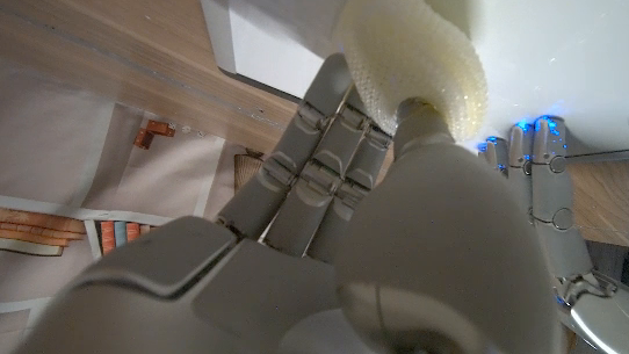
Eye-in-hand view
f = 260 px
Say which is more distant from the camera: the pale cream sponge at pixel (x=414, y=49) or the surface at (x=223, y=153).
The surface at (x=223, y=153)

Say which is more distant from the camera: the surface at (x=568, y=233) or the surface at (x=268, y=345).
The surface at (x=568, y=233)

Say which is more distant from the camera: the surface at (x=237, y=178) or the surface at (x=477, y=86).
The surface at (x=237, y=178)

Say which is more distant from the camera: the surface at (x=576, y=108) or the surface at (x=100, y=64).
The surface at (x=100, y=64)

